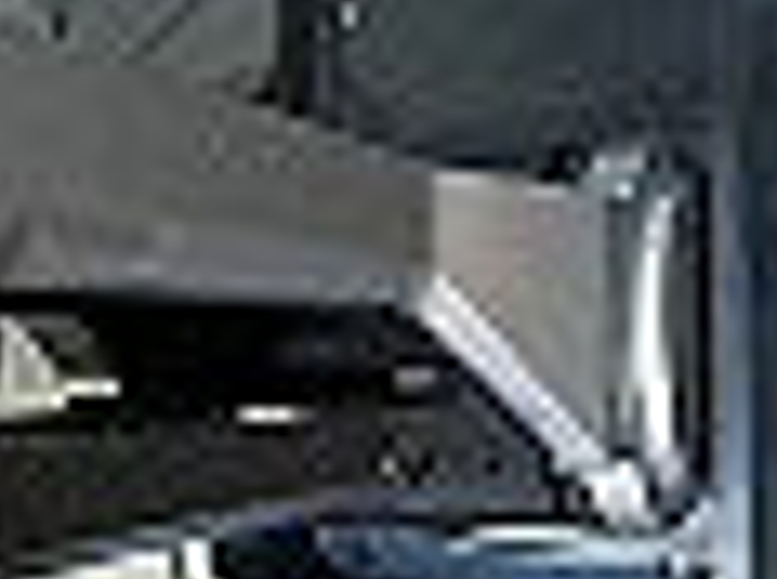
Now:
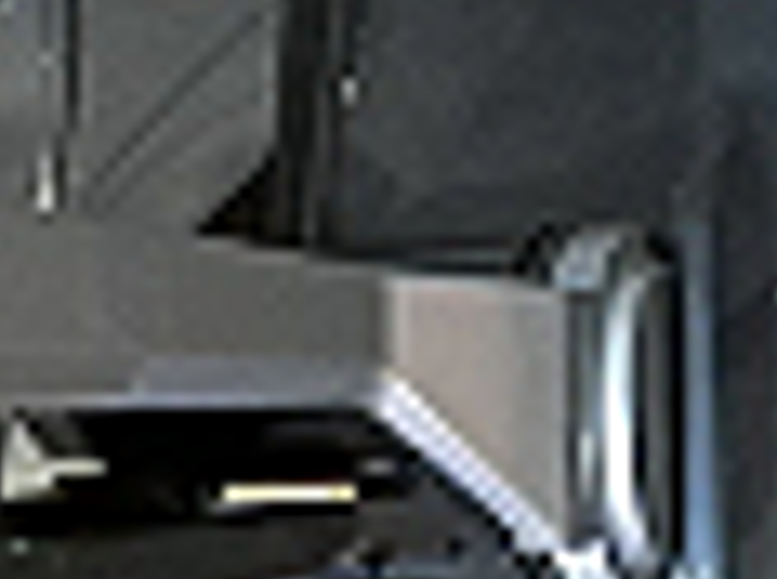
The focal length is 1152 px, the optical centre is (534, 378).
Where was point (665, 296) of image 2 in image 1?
[691, 215]
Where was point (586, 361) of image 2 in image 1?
[624, 271]
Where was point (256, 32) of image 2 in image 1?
out of view
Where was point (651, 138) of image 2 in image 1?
[668, 60]
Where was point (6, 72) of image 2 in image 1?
out of view
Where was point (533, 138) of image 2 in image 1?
[544, 61]
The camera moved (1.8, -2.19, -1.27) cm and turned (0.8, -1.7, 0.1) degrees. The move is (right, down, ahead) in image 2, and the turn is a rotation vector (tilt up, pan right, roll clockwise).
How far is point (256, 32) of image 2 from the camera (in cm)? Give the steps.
Same point in image 1: out of view, so can't triangulate
Estimated depth ≈ 51.2 cm
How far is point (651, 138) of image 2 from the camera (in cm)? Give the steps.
Same point in image 1: (668, 60)
Lens distortion: small
With the camera's turn undone = (668, 60) rotated by (-0.8, 1.7, -0.1) degrees = (702, 76)
Shift in y = 76 - 138 = -62 px
Pixels from centre = 76 - 378 = -302 px
Depth = (focal length · move down - pixels from centre · move ahead) / shift = (1152 · (-2.19) - (-302) · (-1.27)) / (-62) = (-2522.88 - 383.54) / (-62) = -2906.42 / (-62) = 46.9 cm
